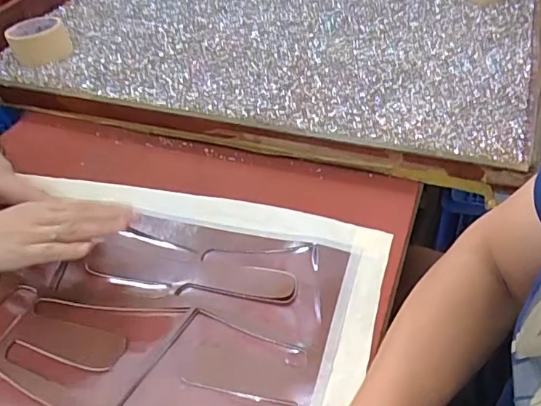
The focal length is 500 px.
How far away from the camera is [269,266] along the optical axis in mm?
530

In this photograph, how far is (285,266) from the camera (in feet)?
1.721

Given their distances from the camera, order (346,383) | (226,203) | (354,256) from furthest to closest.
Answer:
(226,203), (354,256), (346,383)

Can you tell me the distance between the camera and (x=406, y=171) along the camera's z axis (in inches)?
22.98

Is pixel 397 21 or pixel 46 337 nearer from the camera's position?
pixel 46 337

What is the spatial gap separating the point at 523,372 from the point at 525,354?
0.011 m

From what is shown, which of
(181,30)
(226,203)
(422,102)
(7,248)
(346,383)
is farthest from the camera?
(181,30)

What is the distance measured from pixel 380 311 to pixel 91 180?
1.354 ft

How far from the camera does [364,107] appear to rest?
0.689 m

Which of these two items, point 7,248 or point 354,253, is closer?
point 7,248

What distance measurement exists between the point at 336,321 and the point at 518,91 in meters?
0.415

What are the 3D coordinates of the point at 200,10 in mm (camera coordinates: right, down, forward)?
(-133, -370, 968)

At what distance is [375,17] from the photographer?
33.84 inches

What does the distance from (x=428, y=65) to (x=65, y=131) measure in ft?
1.781

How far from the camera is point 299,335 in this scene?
0.467 metres

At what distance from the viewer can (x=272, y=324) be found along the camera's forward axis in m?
0.482

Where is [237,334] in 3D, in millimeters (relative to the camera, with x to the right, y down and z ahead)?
(-30, 126, 479)

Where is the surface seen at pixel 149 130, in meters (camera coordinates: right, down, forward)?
(-0.168, -0.102, 0.711)

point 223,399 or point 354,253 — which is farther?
point 354,253

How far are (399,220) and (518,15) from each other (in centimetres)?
48.4

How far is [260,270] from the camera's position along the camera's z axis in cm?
52.8

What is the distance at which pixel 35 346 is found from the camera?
497 millimetres

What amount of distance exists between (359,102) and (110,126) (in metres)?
0.359
